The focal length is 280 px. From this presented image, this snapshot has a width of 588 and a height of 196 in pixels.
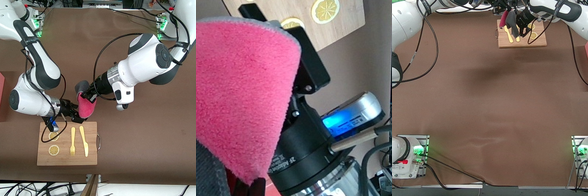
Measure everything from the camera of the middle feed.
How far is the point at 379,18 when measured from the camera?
2.046ft

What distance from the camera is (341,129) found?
0.287 meters

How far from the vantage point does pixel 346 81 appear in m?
0.730

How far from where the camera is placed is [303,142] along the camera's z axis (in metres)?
0.263

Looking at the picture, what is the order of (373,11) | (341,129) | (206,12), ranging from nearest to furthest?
(341,129)
(206,12)
(373,11)

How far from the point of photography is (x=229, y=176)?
0.574 feet

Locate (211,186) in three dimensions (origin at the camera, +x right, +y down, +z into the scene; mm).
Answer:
(-50, 54, 169)

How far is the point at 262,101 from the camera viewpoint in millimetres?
159

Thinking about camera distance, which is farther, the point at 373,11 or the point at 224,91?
the point at 373,11

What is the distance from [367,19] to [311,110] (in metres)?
0.406

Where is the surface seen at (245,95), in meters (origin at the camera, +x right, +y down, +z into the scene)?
(-0.027, -0.001, 0.158)

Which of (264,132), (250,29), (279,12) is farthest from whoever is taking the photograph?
(279,12)

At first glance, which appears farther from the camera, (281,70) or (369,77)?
(369,77)

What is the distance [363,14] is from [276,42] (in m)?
0.462

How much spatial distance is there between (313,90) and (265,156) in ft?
0.370

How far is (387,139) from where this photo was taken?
1.076 m

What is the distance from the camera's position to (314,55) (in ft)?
0.840

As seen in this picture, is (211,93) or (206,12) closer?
(211,93)

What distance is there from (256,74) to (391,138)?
1030mm

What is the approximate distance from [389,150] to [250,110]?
1.052 metres

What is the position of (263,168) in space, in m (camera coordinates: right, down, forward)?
(-0.016, 0.037, 0.149)

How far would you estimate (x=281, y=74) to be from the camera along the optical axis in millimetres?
171

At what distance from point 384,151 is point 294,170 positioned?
0.956m
